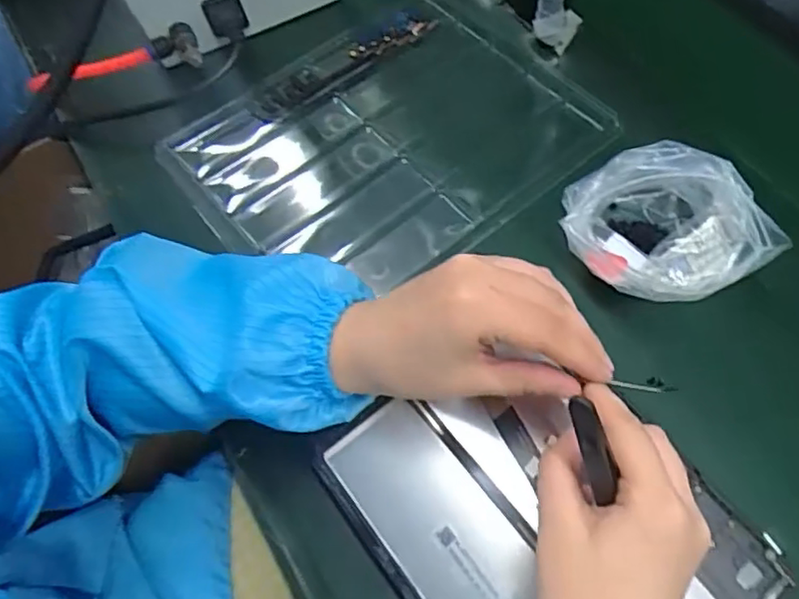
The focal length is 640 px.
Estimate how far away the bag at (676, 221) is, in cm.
40.2
